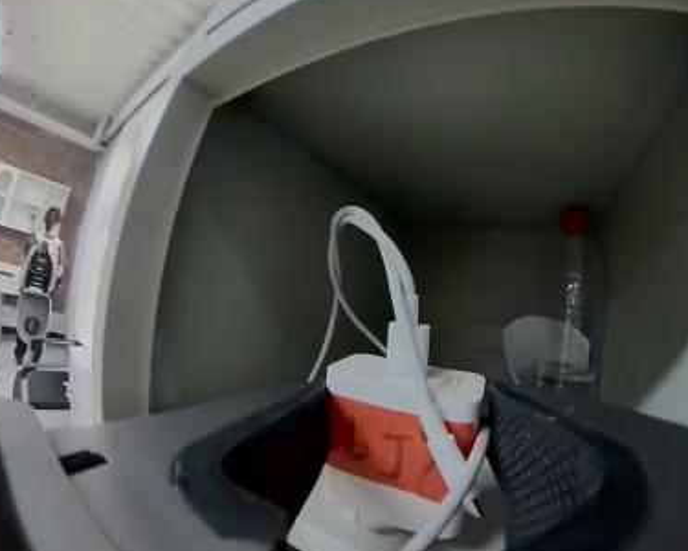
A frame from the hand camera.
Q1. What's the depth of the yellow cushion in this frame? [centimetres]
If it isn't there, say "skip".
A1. skip

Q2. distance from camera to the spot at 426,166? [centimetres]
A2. around 23.4 cm

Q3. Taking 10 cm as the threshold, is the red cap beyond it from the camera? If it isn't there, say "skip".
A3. yep

